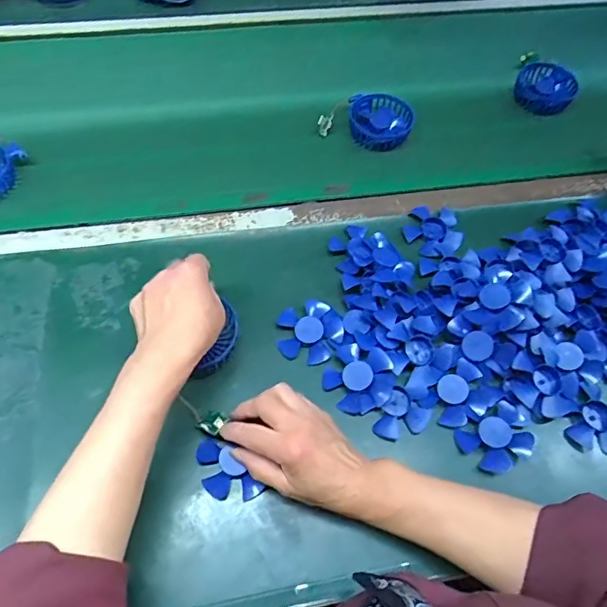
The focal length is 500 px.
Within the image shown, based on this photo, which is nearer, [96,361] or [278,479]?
[278,479]

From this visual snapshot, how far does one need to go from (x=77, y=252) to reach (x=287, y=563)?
410 mm

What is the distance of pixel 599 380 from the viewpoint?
0.528 meters

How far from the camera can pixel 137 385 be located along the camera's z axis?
39.4cm

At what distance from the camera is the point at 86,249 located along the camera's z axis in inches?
23.05

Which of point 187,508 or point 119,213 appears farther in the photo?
point 119,213

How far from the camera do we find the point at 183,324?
1.355 feet

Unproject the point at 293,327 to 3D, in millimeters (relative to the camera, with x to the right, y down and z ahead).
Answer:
(-11, 26, 541)

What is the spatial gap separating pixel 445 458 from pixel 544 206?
1.232 ft

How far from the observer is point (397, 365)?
0.517 metres

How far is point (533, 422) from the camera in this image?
0.497 meters

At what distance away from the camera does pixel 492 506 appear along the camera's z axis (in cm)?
41.3

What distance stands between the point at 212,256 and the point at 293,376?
0.572 feet

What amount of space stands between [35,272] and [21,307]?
45mm

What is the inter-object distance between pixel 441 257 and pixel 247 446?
0.328 m

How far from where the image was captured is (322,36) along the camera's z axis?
817 millimetres

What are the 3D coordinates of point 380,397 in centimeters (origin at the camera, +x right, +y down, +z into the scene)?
(7.8, 9.5, 50.3)

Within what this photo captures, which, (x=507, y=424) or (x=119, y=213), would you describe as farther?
(x=119, y=213)

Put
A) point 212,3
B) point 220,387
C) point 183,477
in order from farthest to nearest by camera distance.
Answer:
1. point 212,3
2. point 220,387
3. point 183,477

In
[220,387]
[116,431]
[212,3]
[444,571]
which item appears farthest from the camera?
[212,3]

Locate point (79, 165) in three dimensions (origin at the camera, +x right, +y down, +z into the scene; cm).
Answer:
(-39.9, -24.6, 88.4)

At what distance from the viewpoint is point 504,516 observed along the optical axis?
406 millimetres

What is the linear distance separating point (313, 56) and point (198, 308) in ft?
1.957
